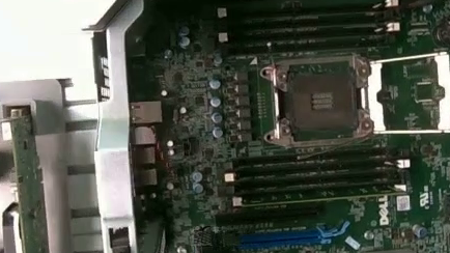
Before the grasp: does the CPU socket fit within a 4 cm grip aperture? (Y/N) N
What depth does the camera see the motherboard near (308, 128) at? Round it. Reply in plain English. That's 35 cm.
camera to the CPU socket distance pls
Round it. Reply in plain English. That's 35 cm.
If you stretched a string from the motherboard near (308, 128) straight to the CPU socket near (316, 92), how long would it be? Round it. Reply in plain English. Approximately 3 cm.
